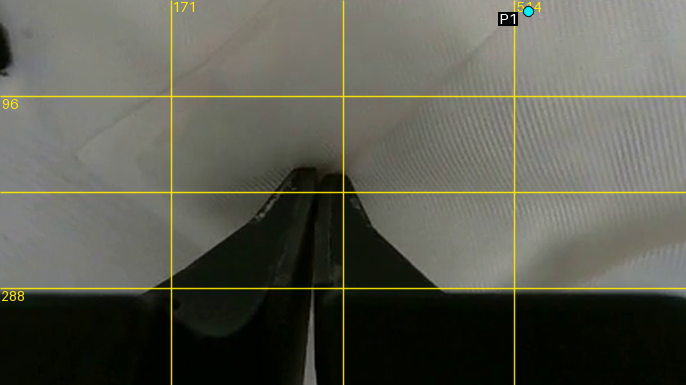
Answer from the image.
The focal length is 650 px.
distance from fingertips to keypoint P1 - 2.4 inches
